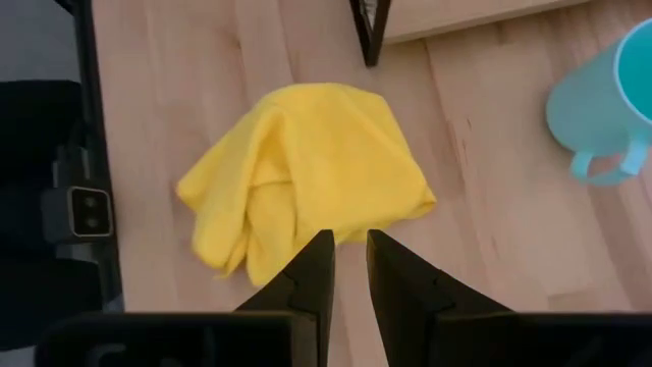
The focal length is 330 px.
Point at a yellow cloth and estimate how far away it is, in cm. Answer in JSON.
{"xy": [305, 174], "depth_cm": 27.3}
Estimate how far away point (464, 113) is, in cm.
31.7
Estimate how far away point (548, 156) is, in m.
0.310
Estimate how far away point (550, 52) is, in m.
0.322
